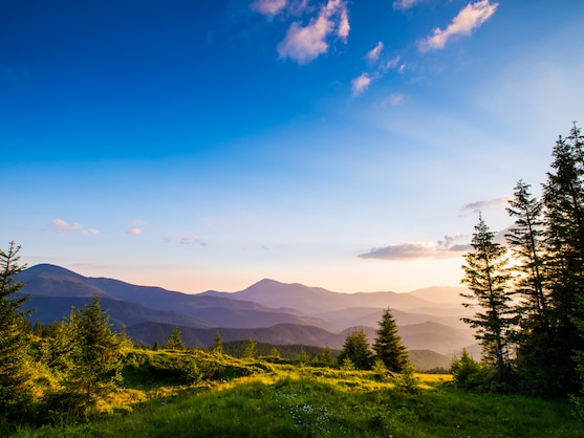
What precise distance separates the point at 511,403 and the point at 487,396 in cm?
252

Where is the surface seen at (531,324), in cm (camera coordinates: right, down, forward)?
(1730, 763, 2101)

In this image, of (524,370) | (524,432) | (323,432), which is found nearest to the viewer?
(323,432)

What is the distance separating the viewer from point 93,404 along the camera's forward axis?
12.3 metres

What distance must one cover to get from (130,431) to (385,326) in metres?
37.4

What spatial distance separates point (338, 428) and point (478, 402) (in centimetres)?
1409

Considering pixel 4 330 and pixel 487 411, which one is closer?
pixel 4 330

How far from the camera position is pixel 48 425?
30.9 ft

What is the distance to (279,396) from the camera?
1274 centimetres

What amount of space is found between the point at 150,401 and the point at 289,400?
775 centimetres

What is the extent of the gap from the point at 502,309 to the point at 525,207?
8.60 m

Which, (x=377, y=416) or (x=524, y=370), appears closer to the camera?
(x=377, y=416)

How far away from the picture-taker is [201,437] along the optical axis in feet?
27.7

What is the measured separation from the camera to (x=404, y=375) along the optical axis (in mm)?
19314

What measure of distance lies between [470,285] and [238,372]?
20.7 m

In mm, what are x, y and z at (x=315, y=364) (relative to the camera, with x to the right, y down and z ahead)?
(2727, 17119, 34354)

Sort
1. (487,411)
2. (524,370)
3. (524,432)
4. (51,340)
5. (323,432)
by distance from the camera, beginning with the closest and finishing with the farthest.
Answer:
(323,432) → (524,432) → (487,411) → (524,370) → (51,340)

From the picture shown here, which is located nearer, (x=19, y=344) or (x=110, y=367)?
(x=19, y=344)

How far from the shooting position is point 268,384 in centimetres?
1586

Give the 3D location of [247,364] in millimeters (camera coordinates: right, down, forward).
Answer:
(-3747, 12388, 24892)

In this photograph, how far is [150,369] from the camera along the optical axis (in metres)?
21.9

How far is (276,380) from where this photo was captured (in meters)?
16.8

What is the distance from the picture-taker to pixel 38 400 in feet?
38.3
